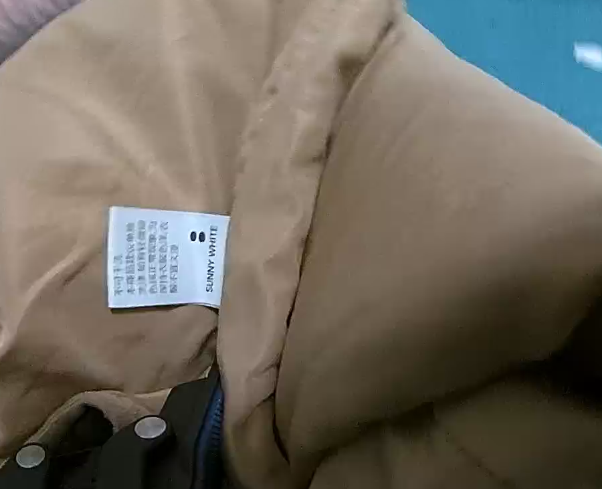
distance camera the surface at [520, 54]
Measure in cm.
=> 31.1
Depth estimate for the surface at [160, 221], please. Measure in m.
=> 0.117
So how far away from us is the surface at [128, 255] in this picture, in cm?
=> 11.3
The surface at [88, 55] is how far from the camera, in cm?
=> 13.1
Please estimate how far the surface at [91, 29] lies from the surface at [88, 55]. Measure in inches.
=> 0.6
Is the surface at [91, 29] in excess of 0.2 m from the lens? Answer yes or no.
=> No.
